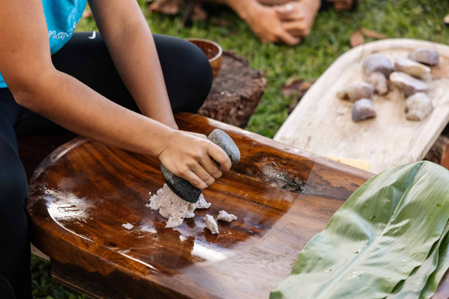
What's the biggest dimension of the peeled taro piece at 357,91? No need to be exact. -> 0.1 m.
Find the distance between the peeled taro piece at 357,91 and the camera. No need to be exact. -> 2.0 m.
How far does the camera sit from the wooden bowl? No need to be exact. -> 2.1 m.
How far back from the lens is the tree stump at 234,91? No need to be exact. -> 2.1 m.
Estimate the true distance between the wooden bowl at 210,52 and the peeled taro piece at 357,91. No need to be exact. -> 0.4 m.
